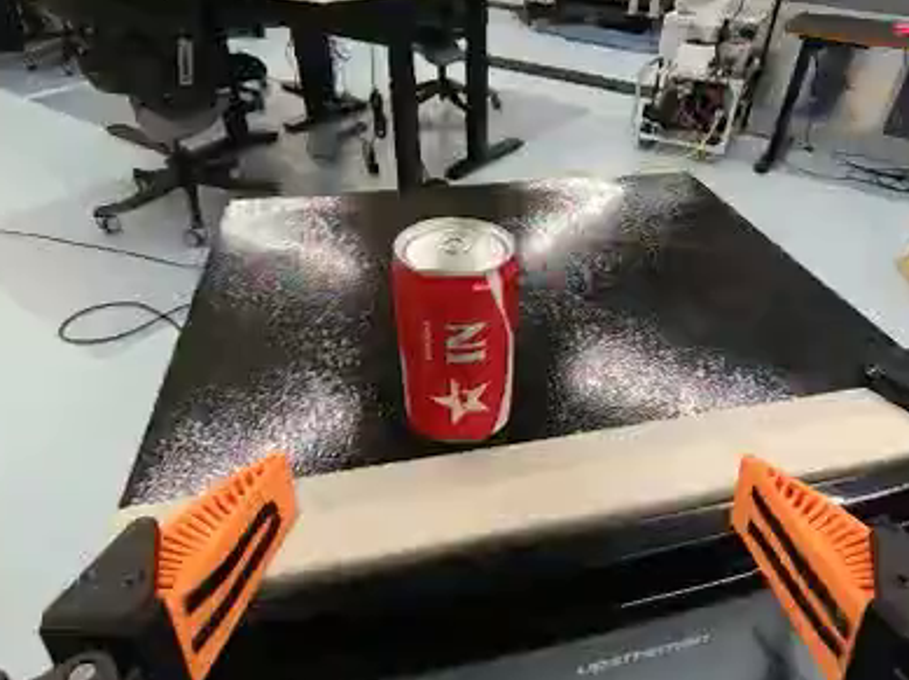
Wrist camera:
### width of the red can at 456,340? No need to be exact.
Approximately 56 mm.

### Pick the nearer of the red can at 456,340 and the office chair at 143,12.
Pretty sure it's the red can.

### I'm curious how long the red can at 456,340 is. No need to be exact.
115 mm.

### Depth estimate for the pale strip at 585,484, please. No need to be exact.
Its depth is about 277 mm.

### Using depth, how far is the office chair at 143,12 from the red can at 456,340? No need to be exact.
My estimate is 1870 mm.

